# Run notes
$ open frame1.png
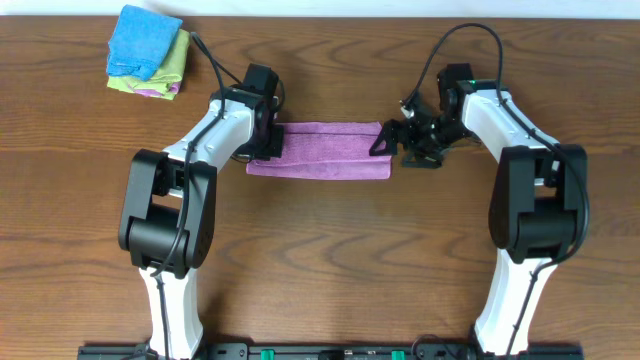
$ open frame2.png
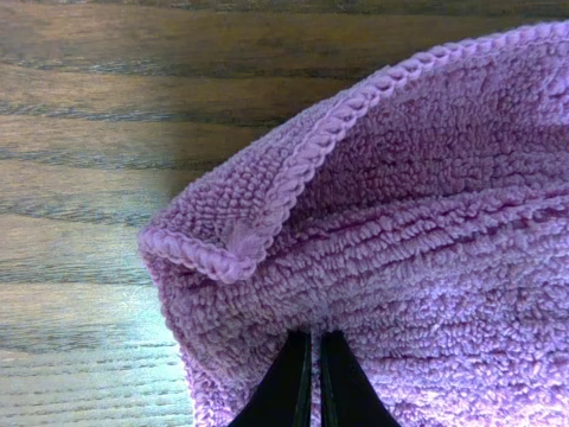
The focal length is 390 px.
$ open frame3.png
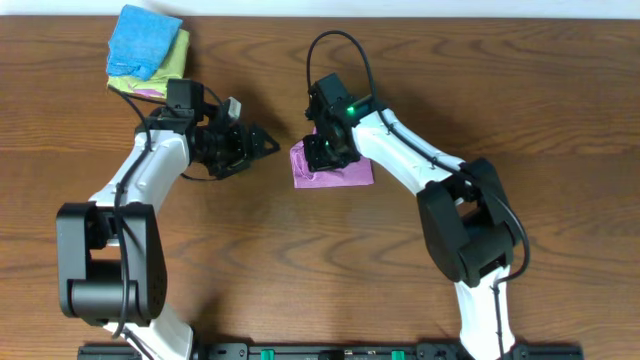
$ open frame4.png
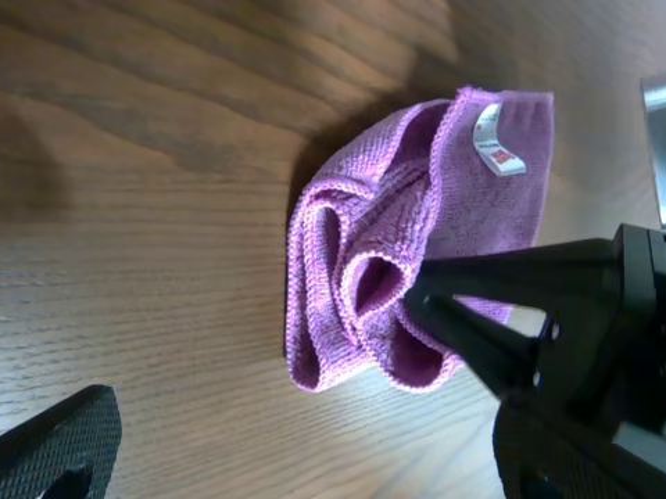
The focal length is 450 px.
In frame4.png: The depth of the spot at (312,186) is 167 millimetres.
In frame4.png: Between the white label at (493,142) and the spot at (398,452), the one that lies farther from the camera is the spot at (398,452).
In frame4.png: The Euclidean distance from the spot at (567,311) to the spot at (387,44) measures 127 millimetres.
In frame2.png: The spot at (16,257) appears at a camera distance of 95 millimetres.
